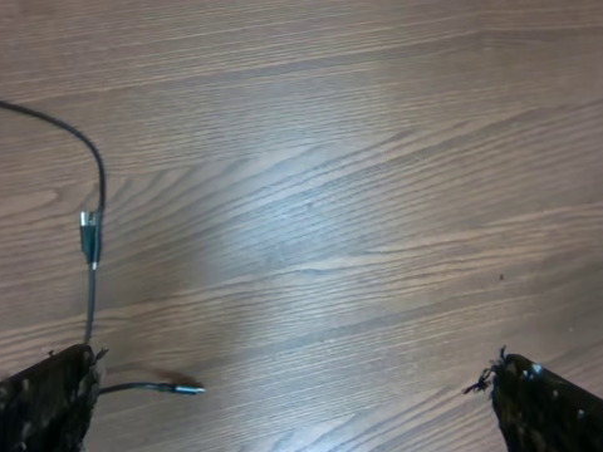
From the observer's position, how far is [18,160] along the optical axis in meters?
0.385

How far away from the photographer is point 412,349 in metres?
0.439

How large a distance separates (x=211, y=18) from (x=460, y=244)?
0.363 meters

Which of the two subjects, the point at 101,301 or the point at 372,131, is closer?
the point at 101,301

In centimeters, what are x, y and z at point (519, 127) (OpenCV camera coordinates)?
(25.7, -11.6, 47.8)

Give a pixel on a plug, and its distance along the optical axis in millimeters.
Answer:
(88, 236), 385 millimeters

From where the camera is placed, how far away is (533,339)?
465mm

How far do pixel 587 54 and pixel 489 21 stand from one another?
0.448 feet

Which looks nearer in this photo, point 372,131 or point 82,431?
point 82,431

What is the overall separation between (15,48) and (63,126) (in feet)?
0.290

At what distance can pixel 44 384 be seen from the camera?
7.6 centimetres

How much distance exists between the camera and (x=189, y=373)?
0.399m

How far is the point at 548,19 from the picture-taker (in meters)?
0.495

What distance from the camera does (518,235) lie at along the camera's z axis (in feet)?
1.540

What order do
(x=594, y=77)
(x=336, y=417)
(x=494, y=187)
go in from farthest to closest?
(x=594, y=77)
(x=494, y=187)
(x=336, y=417)

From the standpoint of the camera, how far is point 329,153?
0.437 m

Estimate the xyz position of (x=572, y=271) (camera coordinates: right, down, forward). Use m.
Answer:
(0.320, 0.054, 0.478)

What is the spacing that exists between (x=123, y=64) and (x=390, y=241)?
0.329 meters
